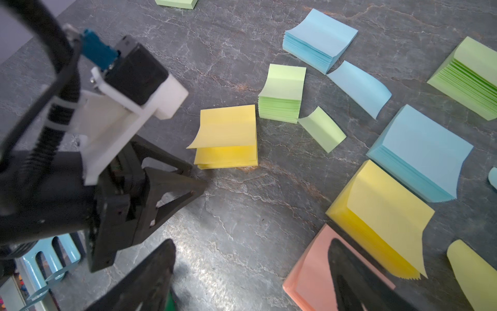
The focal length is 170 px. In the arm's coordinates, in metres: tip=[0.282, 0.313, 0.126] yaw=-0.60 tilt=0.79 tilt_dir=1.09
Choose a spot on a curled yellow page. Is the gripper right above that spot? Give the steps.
Curled yellow page: pixel (382, 215)
Going straight down, the gripper lands at: (262, 230)
Error right in the image: about 0.122 m
Error up in the image: about 0.017 m
Image right, in the arm's axes = (cos(yaw), sin(yaw)) = (cos(-0.60), sin(-0.60)) = (0.825, -0.565)
Image up, in the arm's axes = (-sin(yaw), cos(yaw)) = (0.565, 0.825)
Move = error right * image right + error up * image up = 0.122 * (0.825, -0.565) + 0.017 * (0.565, 0.825) = (0.110, -0.055) m
Goal = tip + move = (0.282, 0.313) + (0.110, -0.055) = (0.392, 0.258) m
Distance to move = sqrt(0.110^2 + (-0.055)^2) = 0.123 m
Lined up (within 0.02 m)? 0.123 >= 0.02, so no
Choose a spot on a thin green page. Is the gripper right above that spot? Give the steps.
Thin green page: pixel (318, 123)
Going straight down, the gripper lands at: (262, 230)
Error right in the image: about 0.075 m
Error up in the image: about 0.122 m
Image right, in the arm's axes = (cos(yaw), sin(yaw)) = (cos(-0.60), sin(-0.60)) = (0.825, -0.565)
Image up, in the arm's axes = (-sin(yaw), cos(yaw)) = (0.565, 0.825)
Move = error right * image right + error up * image up = 0.075 * (0.825, -0.565) + 0.122 * (0.565, 0.825) = (0.131, 0.058) m
Goal = tip + move = (0.282, 0.313) + (0.131, 0.058) = (0.413, 0.371) m
Distance to move = sqrt(0.131^2 + 0.058^2) = 0.143 m
Lined up (within 0.02 m)? 0.143 >= 0.02, so no
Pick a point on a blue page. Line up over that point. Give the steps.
Blue page: pixel (368, 92)
Going straight down, the gripper lands at: (262, 230)
Error right in the image: about 0.141 m
Error up in the image: about 0.158 m
Image right, in the arm's axes = (cos(yaw), sin(yaw)) = (cos(-0.60), sin(-0.60)) = (0.825, -0.565)
Image up, in the arm's axes = (-sin(yaw), cos(yaw)) = (0.565, 0.825)
Move = error right * image right + error up * image up = 0.141 * (0.825, -0.565) + 0.158 * (0.565, 0.825) = (0.206, 0.051) m
Goal = tip + move = (0.282, 0.313) + (0.206, 0.051) = (0.488, 0.364) m
Distance to move = sqrt(0.206^2 + 0.051^2) = 0.212 m
Lined up already (within 0.02 m)? 0.212 >= 0.02, so no
